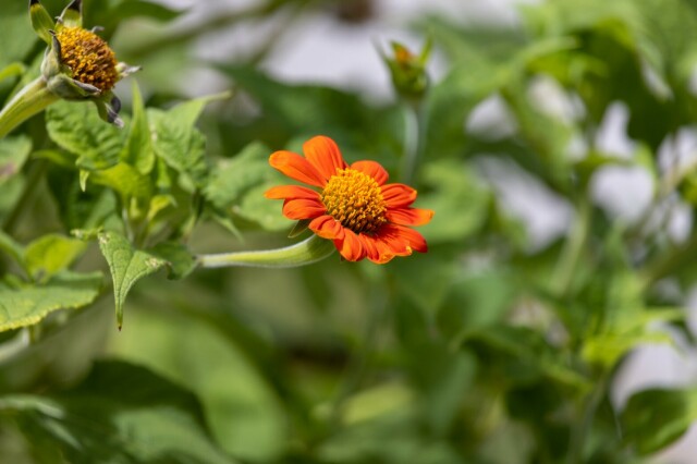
estimated 3D distance, the green stem located at column 272, row 256 to the disc floret located at column 355, row 200:
0.034 metres.
measured depth of the orange flower:
0.440 metres.
the green stem located at column 272, row 256 camera distance:
0.449 metres.
the disc floret located at column 355, row 200 distance to camera:
0.441 metres.
the surface at column 331, row 207 depth estimate:
0.441 metres.
